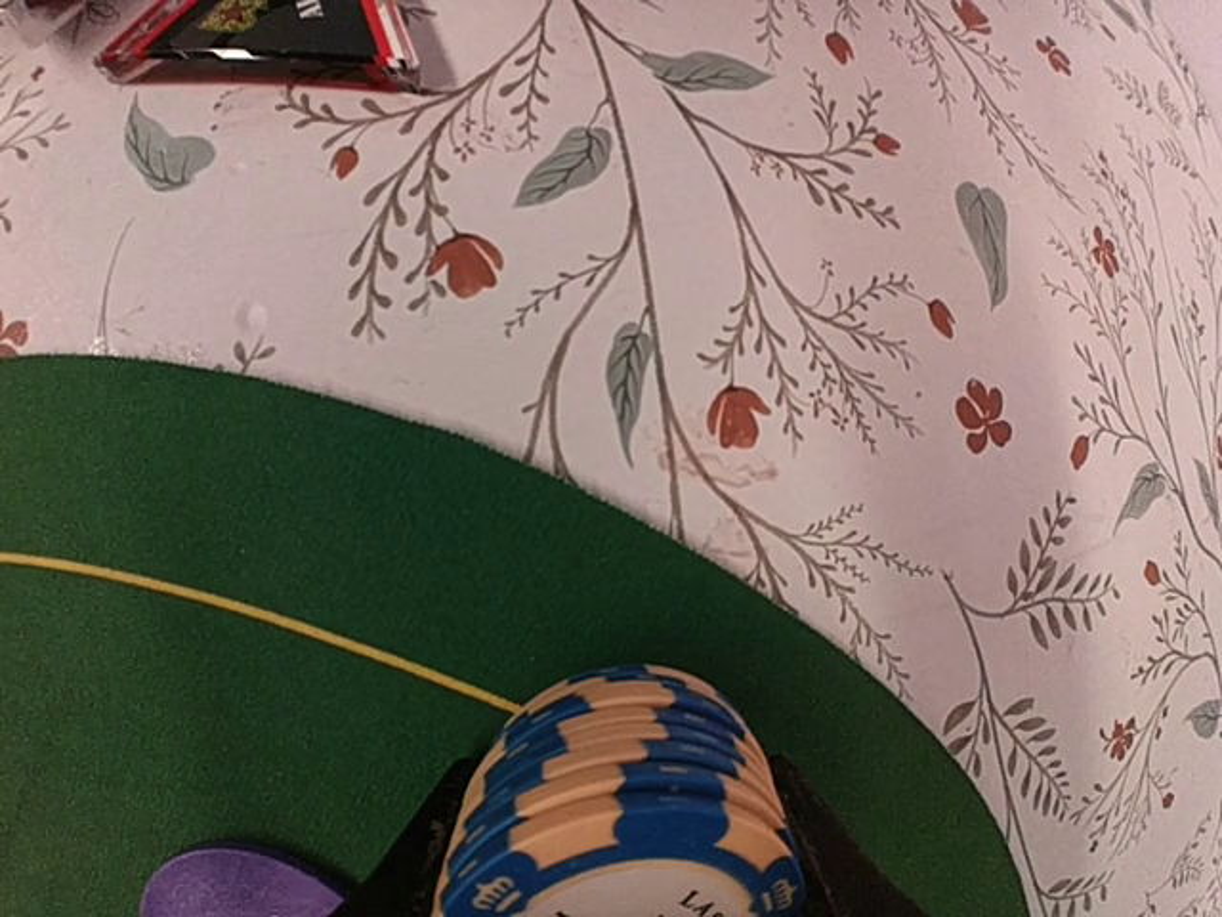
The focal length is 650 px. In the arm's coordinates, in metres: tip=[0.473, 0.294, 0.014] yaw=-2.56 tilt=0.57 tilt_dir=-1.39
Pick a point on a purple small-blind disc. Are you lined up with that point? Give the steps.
Purple small-blind disc: pixel (214, 879)
Going straight down, the gripper lands at: (612, 771)
Gap right in the image ≈ -0.070 m
Gap up in the image ≈ -0.019 m
Image right, in the arm's axes = (cos(yaw), sin(yaw)) = (cos(-2.56), sin(-2.56)) = (-0.836, -0.549)
Image up, in the arm's axes = (-sin(yaw), cos(yaw)) = (0.549, -0.836)
Move = gap right * image right + gap up * image up = -0.070 * (-0.836, -0.549) + (-0.019) * (0.549, -0.836) = (0.048, 0.054) m
New position = tip + move = (0.473, 0.294) + (0.048, 0.054) = (0.521, 0.348) m
Length of the move = sqrt(0.048^2 + 0.054^2) = 0.072 m
Lined up (within 0.02 m)? 0.072 >= 0.02, so no
